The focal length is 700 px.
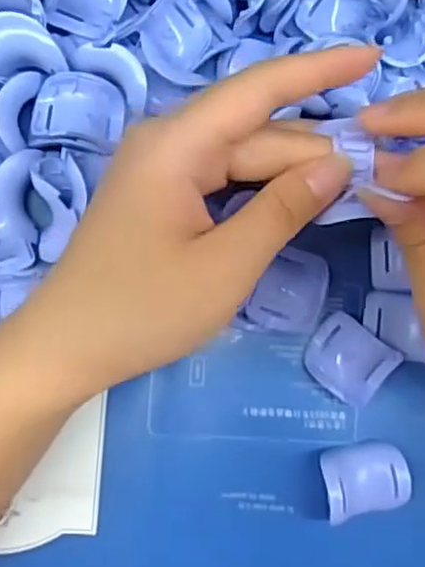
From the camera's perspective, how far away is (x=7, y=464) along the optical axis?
236mm

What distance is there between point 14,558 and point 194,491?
78 mm

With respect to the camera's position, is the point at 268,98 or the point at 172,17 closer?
the point at 268,98

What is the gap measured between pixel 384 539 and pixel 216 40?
230mm

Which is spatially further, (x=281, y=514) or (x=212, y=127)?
(x=281, y=514)

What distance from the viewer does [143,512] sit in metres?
0.307

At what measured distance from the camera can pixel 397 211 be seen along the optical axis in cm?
20.8

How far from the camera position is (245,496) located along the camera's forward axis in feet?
1.021

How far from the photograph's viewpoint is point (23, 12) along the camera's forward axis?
27.3cm

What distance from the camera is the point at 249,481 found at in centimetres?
31.2

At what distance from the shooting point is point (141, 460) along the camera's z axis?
30.8cm

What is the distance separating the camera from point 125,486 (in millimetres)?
307

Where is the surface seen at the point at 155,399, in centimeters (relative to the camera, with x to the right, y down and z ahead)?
(-2.5, 5.0, 30.7)

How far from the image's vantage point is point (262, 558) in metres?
0.310

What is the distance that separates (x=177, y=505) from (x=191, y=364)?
60mm

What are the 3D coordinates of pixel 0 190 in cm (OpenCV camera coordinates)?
(-8.3, -3.7, 27.3)

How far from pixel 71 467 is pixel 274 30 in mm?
210

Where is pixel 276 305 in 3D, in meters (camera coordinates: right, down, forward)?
(0.028, 0.009, 0.301)

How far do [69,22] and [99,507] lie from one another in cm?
20.8

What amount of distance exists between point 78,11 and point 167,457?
19.6 cm

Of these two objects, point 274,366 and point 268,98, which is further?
point 274,366
